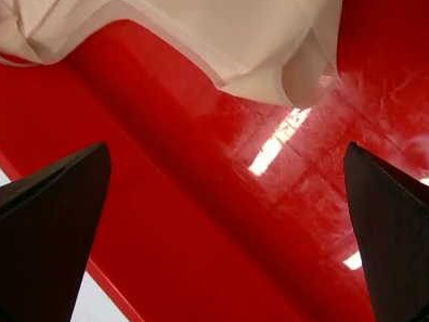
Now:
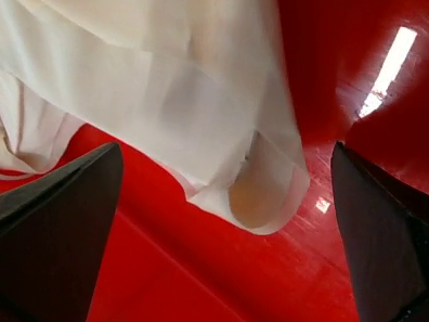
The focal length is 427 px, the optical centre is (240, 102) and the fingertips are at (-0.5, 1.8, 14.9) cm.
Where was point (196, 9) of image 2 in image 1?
out of view
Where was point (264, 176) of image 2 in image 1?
[306, 64]
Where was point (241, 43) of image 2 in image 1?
out of view
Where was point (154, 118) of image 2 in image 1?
[215, 12]
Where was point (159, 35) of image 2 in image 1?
out of view
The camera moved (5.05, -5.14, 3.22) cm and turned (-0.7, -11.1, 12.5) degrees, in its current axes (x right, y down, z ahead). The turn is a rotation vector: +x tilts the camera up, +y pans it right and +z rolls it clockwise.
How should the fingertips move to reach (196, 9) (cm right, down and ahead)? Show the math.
In image 1: out of view, so can't triangulate
Estimated depth: about 13.4 cm
Right of the camera = (x - centre x) * depth / focal length = (196 - 240) * 13.4 / 427 = -1.4 cm
Down from the camera = (y - centre y) * depth / focal length = (9 - 102) * 13.4 / 427 = -2.9 cm
Offset = (right, down, depth) - fingertips = (-1.4, -2.9, 13.4) - (-0.5, 1.8, 14.9) = (-0.9, -4.7, -1.5) cm
Would closing now pinch that exact spot? no
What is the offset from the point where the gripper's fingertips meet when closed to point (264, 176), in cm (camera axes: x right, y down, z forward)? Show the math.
In image 1: (306, 64)
Lens distortion: small
Without the rotation = (306, 64) rotated by (0.7, 11.1, -12.5) degrees = (383, 33)
Parallax in y = 33 - 176 = -143 px
Pixels from centre = 33 - 102 = -69 px
Depth = (focal length * move down - pixels from centre * move ahead) / parallax = (427 * (-5.14) - (-69) * 3.22) / (-143) = (-2194.78 - (-222.18)) / (-143) = -1972.6 / (-143) = 13.8 cm
Right of the camera = (x - centre x) * depth / focal length = (264 - 240) * 13.8 / 427 = 0.8 cm
Down from the camera = (y - centre y) * depth / focal length = (176 - 102) * 13.8 / 427 = 2.4 cm
Offset = (right, down, depth) - fingertips = (0.8, 2.4, 13.8) - (-0.5, 1.8, 14.9) = (1.3, 0.6, -1.1) cm
Would closing now pinch that exact spot? yes
